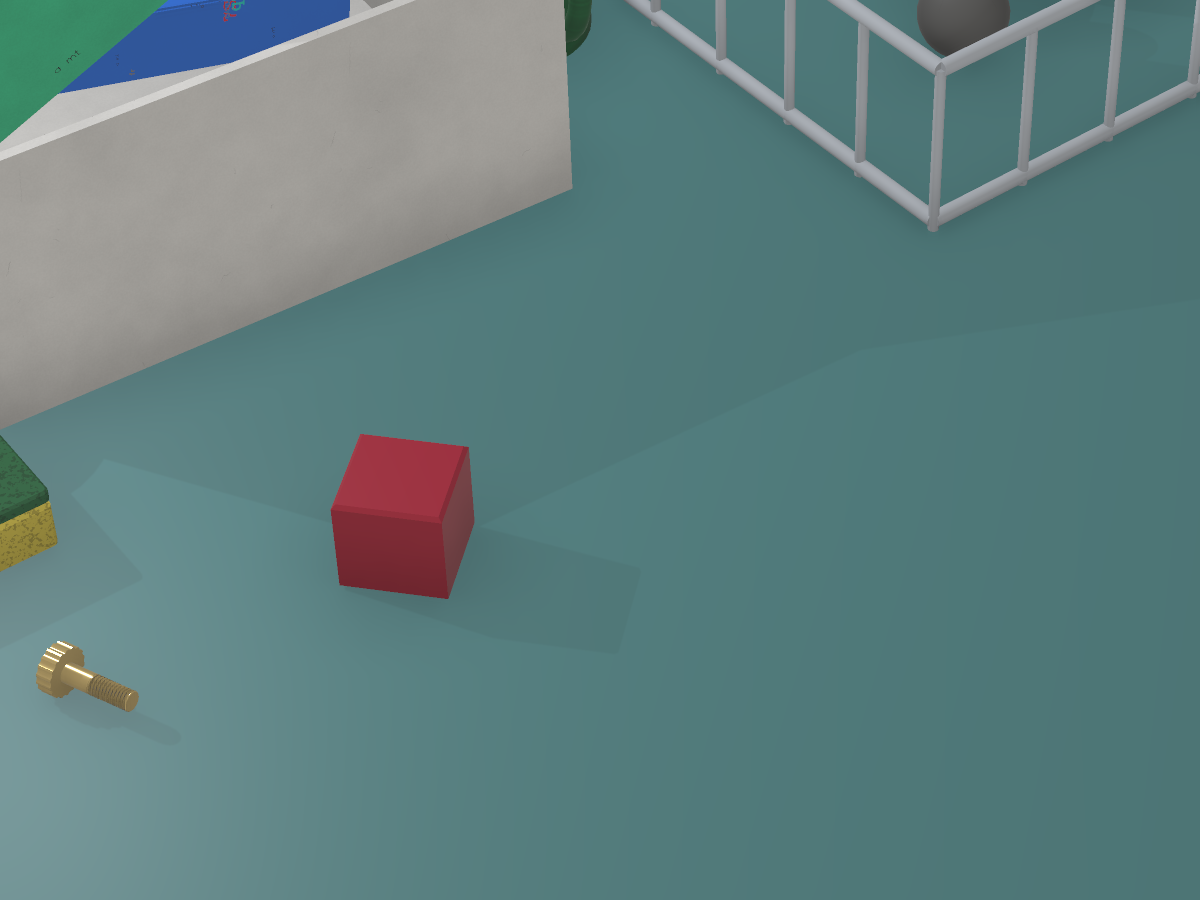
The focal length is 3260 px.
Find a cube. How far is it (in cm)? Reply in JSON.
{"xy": [403, 516], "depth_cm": 114.8}
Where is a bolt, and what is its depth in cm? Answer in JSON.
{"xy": [72, 674], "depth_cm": 113.4}
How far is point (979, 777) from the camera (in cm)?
110.3
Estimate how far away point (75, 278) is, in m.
1.227
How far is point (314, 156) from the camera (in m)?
1.259
